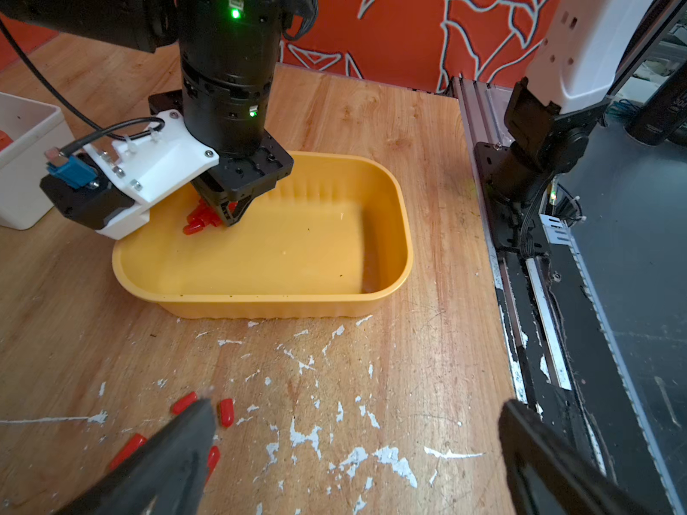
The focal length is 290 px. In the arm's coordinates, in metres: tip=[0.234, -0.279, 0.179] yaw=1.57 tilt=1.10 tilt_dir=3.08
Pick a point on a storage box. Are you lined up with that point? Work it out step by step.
Storage box: at (314, 254)
Going straight down, the gripper lands at: (329, 447)
Gap right in the image ≈ -0.024 m
Gap up in the image ≈ 0.169 m
Image right, in the arm's axes = (cos(yaw), sin(yaw)) = (cos(1.57), sin(1.57)) = (0.001, 1.000)
Image up, in the arm's axes = (-sin(yaw), cos(yaw)) = (-1.000, 0.001)
Move = gap right × image right + gap up × image up = -0.024 × (0.001, 1.000) + 0.169 × (-1.000, 0.001) = (-0.169, -0.024) m
Goal = tip + move = (0.234, -0.279) + (-0.169, -0.024) = (0.065, -0.303) m
Distance to move = √((-0.169)² + (-0.024)²) = 0.171 m
Lined up (within 0.02 m)? 0.171 ≥ 0.02, so no
